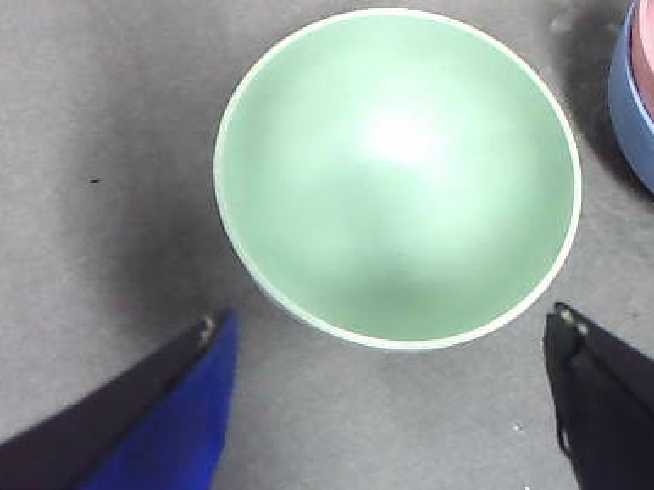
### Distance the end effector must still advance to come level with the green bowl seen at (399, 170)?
Something like 10.2 inches.

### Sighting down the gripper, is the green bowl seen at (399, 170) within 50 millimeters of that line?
no

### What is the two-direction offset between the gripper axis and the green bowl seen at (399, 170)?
You'd move 0.1 inches right and 2.5 inches down.

